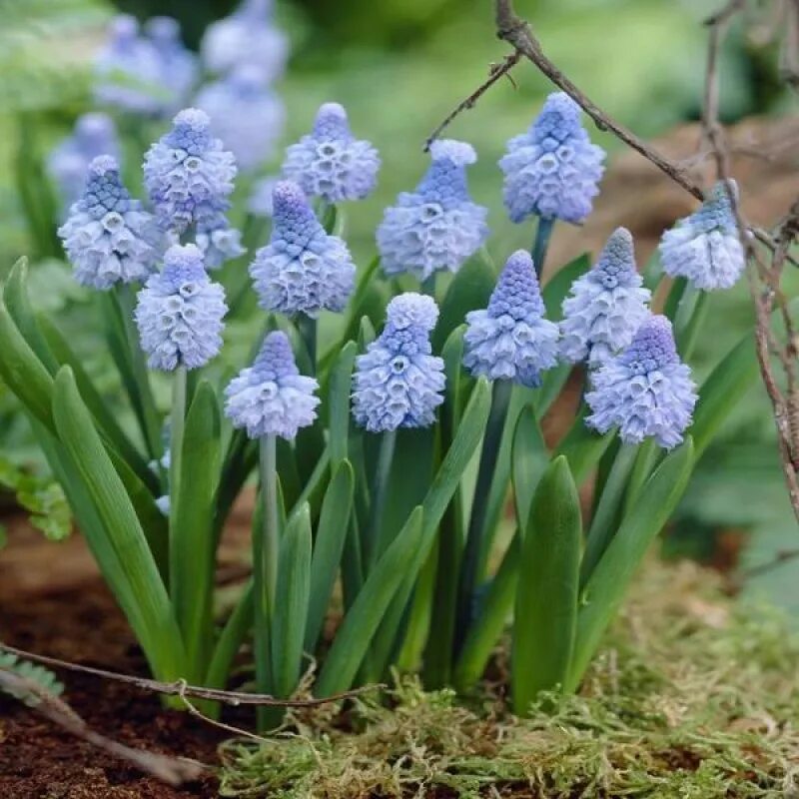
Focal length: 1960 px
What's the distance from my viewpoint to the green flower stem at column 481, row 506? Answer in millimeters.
542 millimeters
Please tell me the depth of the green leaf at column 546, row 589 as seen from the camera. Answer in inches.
20 inches
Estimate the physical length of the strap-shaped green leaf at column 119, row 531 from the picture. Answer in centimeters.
9 centimeters
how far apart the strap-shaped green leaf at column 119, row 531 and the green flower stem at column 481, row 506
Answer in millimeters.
100 millimeters
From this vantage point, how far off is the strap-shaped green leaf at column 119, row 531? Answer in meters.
0.51 meters
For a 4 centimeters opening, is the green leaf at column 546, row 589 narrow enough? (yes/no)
yes
